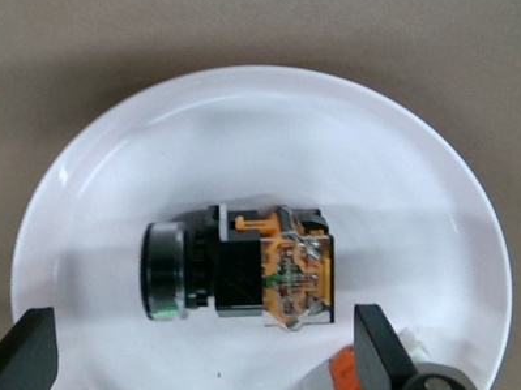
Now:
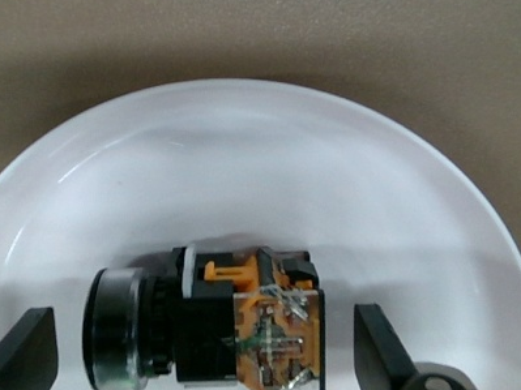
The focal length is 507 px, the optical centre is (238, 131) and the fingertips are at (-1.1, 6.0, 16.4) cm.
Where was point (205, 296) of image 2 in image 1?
[238, 240]
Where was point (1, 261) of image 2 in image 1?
[68, 222]
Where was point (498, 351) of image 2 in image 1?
[475, 294]
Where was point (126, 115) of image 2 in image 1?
[167, 97]
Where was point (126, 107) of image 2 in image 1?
[167, 91]
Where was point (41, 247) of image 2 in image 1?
[99, 208]
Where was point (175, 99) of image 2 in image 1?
[209, 83]
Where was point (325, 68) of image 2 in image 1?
[333, 56]
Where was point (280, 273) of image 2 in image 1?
[296, 225]
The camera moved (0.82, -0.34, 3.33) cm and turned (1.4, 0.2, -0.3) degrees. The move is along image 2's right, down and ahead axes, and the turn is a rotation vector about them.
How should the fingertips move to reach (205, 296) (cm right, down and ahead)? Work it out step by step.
Same point in image 1: (238, 240)
Lens distortion: small
Corrected for the turn = (238, 240) rotated by (-1.4, -0.2, 0.3) degrees = (236, 253)
Disparity in y = 253 - 296 = -43 px
Pixels from centre = 253 - 131 = 122 px
Depth = (focal length * move down - pixels from centre * move ahead) / disparity = (507 * (-0.34) - 122 * 3.33) / (-43) = (-172.38 - 406.26) / (-43) = -578.64 / (-43) = 13.5 cm
Right of the camera = (x - centre x) * depth / focal length = (205 - 238) * 13.5 / 507 = -0.9 cm
Down from the camera = (y - centre y) * depth / focal length = (296 - 131) * 13.5 / 507 = 4.4 cm
Offset = (right, down, depth) - fingertips = (-0.9, 4.4, 13.5) - (-1.1, 6.0, 16.4) = (0.2, -1.6, -2.9) cm
Between the fingers? no
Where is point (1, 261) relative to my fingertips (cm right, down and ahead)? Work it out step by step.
Same point in image 1: (68, 222)
Lens distortion: small
Corrected for the turn = (68, 222) rotated by (-1.4, -0.2, 0.3) degrees = (65, 234)
Disparity in x = 65 - 1 = 64 px
Pixels from centre = 65 - 238 = -173 px
Depth = (focal length * move right - pixels from centre * move ahead) / disparity = (507 * 0.82 - (-173) * 3.33) / 64 = (415.74 - (-576.09)) / 64 = 991.83 / 64 = 15.5 cm
Right of the camera = (x - centre x) * depth / focal length = (1 - 238) * 15.5 / 507 = -7.2 cm
Down from the camera = (y - centre y) * depth / focal length = (261 - 131) * 15.5 / 507 = 4.0 cm
Offset = (right, down, depth) - fingertips = (-7.2, 4.0, 15.5) - (-1.1, 6.0, 16.4) = (-6.1, -2.0, -0.9) cm
Between the fingers? no
